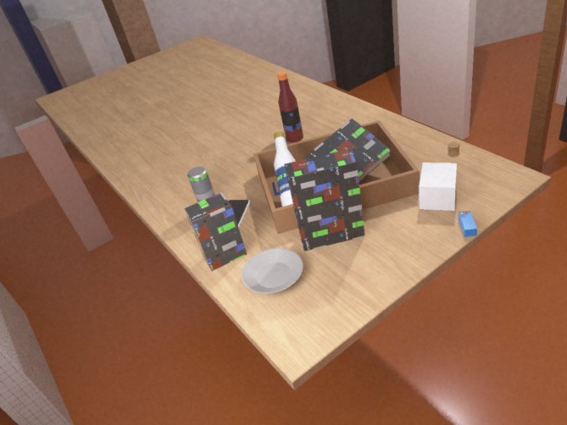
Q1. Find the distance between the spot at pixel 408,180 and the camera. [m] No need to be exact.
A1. 1.3 meters

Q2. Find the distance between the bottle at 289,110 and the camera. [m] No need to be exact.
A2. 1.6 meters

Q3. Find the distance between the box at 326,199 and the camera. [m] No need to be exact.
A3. 1.2 meters

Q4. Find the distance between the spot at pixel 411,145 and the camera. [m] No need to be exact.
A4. 1.5 meters

